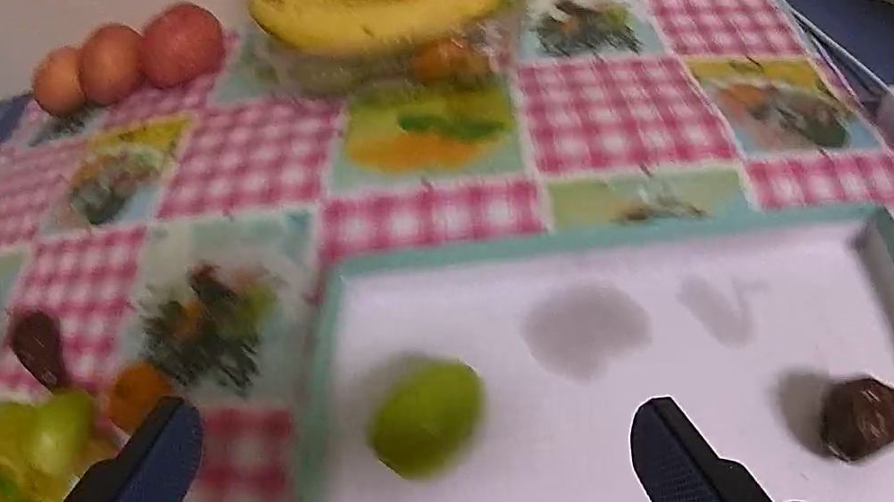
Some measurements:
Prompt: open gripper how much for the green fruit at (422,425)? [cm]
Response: 3.4 cm.

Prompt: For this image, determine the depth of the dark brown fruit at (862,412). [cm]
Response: 15.8 cm.

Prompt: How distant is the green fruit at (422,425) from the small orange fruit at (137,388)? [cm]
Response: 14.3 cm.

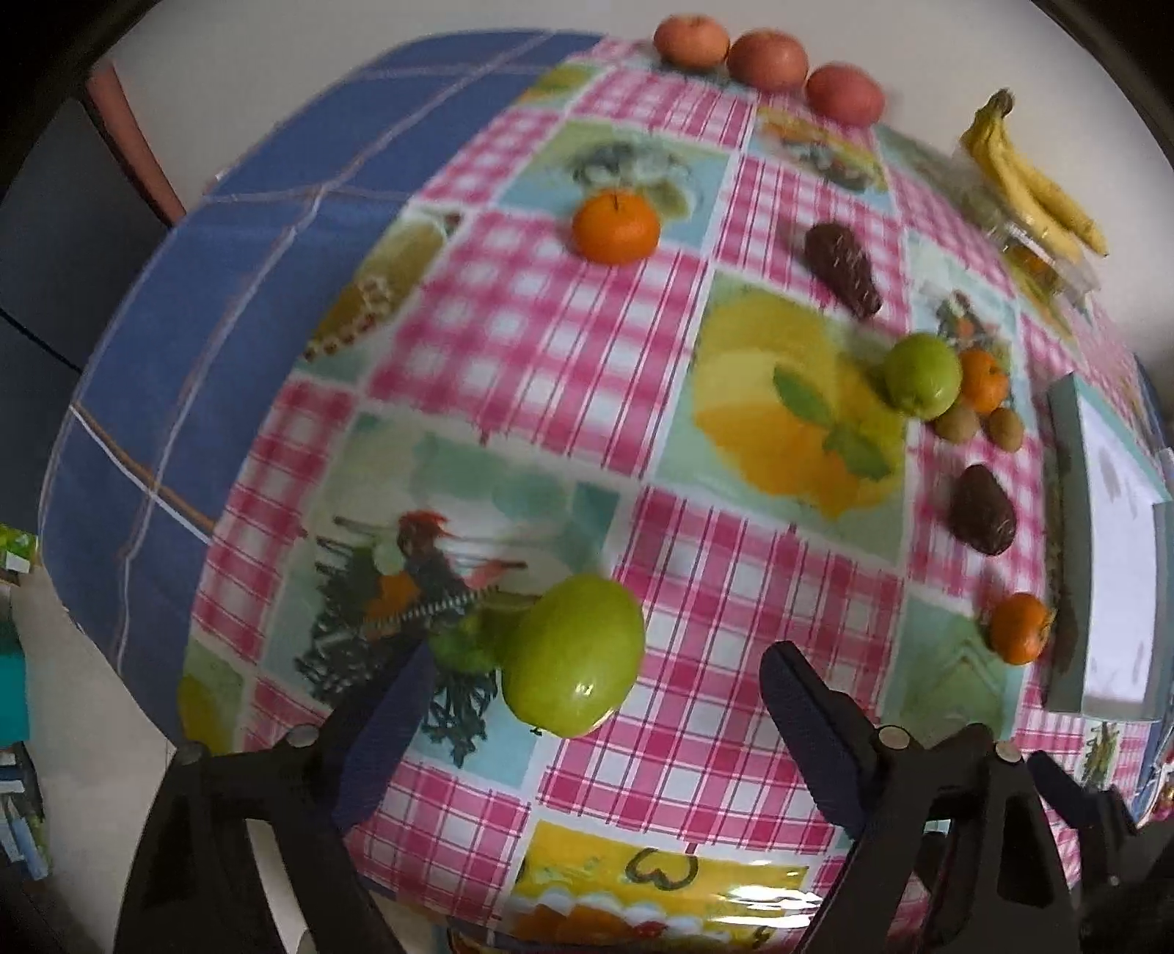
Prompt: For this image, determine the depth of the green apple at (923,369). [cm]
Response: 15.1 cm.

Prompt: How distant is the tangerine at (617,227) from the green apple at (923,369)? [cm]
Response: 14.6 cm.

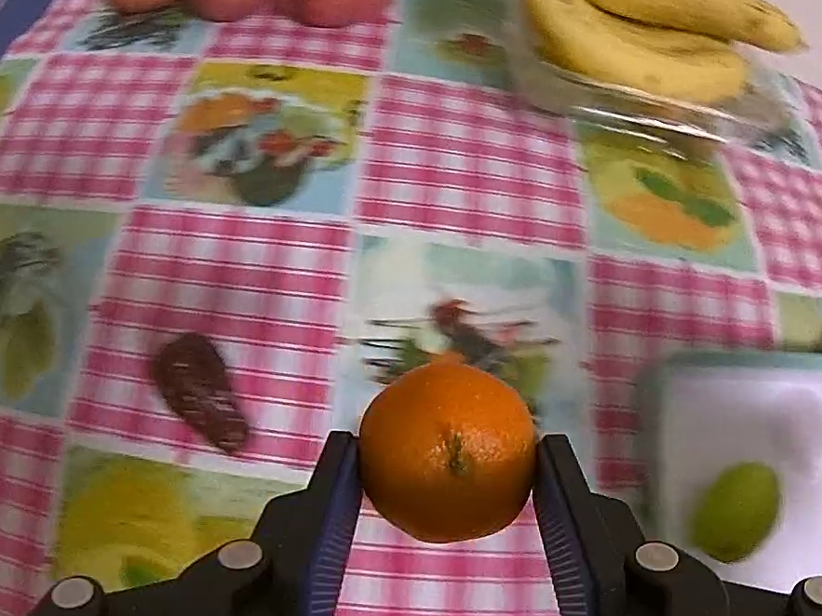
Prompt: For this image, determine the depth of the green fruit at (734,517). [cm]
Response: 21.1 cm.

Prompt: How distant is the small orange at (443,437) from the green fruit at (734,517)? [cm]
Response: 17.8 cm.

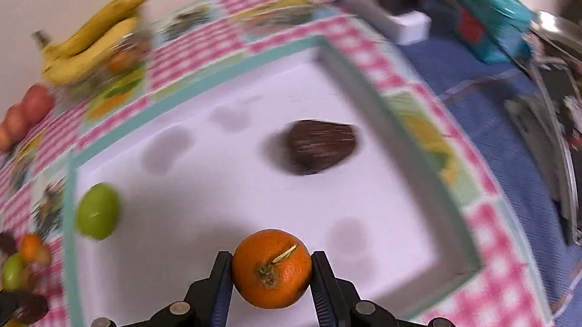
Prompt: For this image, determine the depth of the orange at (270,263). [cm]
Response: 10.0 cm.

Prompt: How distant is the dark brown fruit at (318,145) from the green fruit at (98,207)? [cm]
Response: 17.8 cm.

